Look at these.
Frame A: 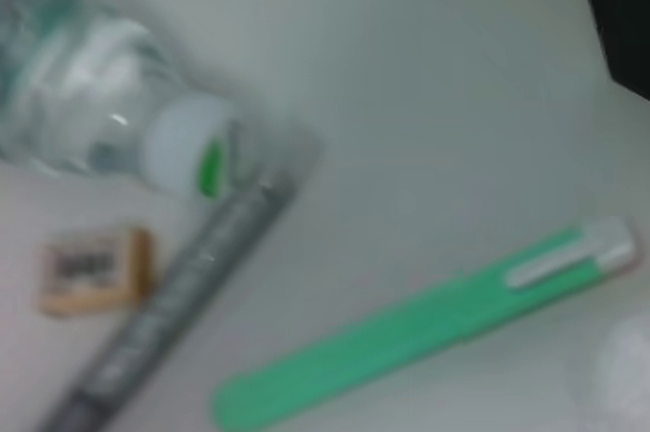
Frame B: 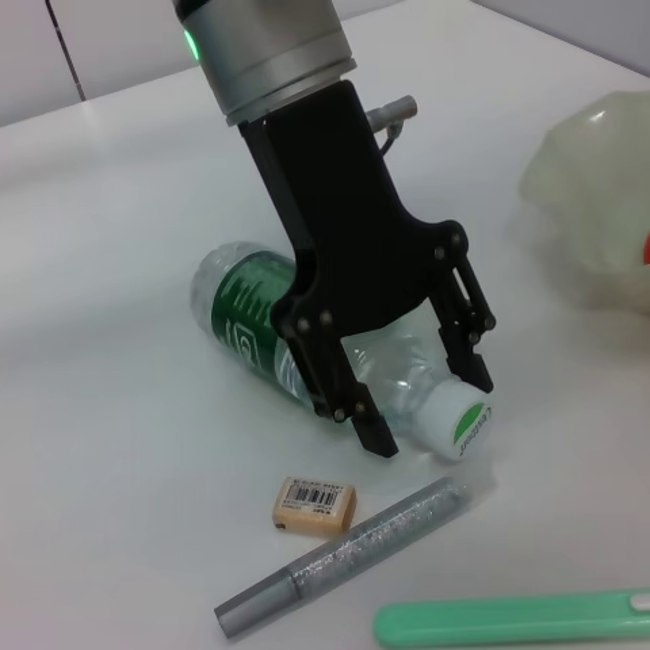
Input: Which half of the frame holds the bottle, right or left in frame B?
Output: right
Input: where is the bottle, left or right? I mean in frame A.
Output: left
